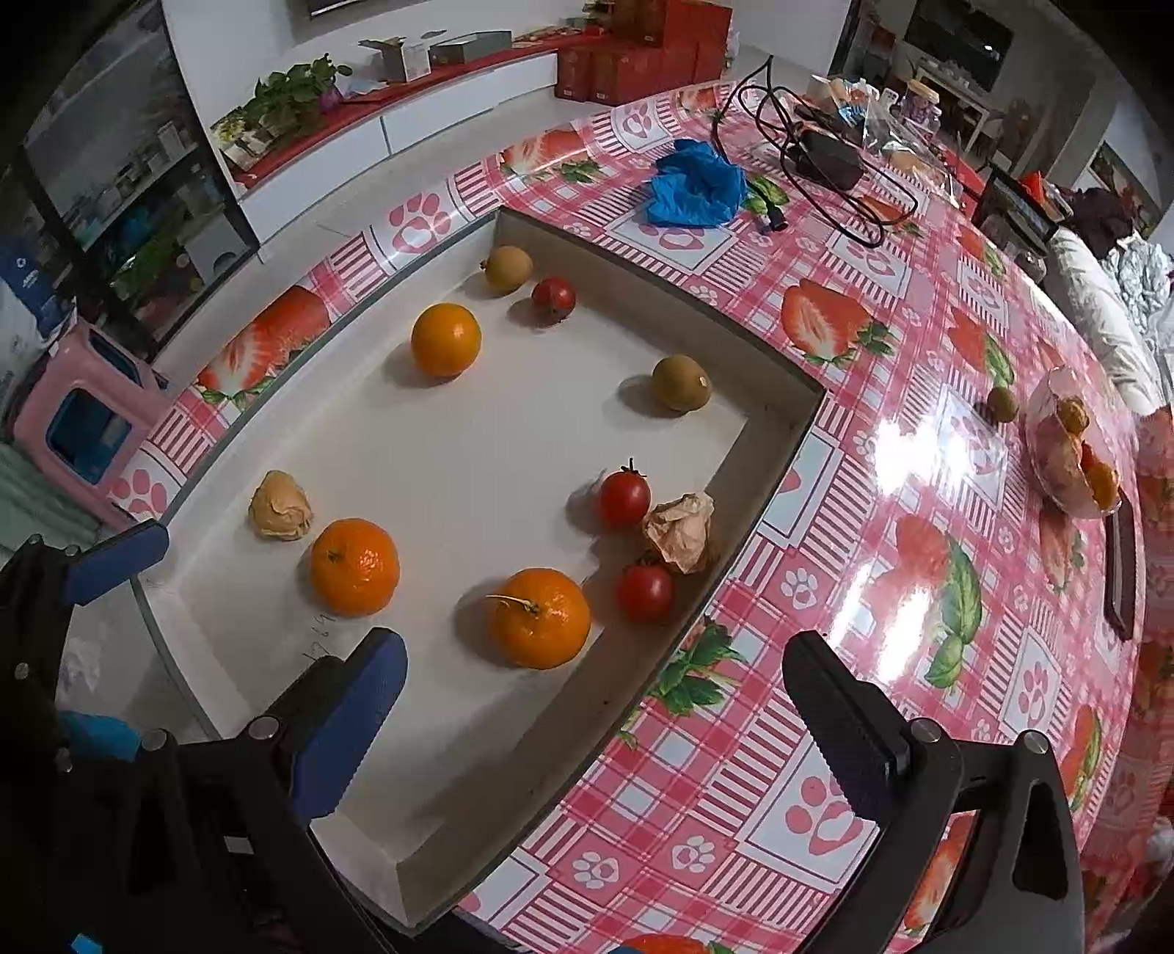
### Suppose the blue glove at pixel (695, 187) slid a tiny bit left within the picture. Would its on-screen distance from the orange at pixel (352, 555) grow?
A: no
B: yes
A: no

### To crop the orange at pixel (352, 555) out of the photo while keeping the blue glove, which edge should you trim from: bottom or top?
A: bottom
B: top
A: bottom

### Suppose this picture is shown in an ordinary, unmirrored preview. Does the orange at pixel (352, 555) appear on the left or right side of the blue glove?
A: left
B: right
A: left

